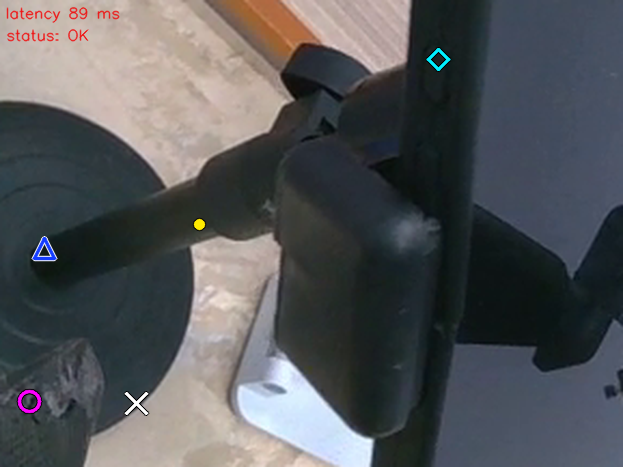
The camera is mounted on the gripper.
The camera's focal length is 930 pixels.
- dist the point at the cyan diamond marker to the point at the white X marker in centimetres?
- 24.4 cm
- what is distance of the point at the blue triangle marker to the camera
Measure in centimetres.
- 29.3 cm
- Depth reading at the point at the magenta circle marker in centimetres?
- 11.9 cm
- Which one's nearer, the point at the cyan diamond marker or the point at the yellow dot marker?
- the point at the cyan diamond marker
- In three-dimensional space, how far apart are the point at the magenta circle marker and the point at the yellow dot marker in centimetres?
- 10.9 cm
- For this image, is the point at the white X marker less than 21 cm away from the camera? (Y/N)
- N
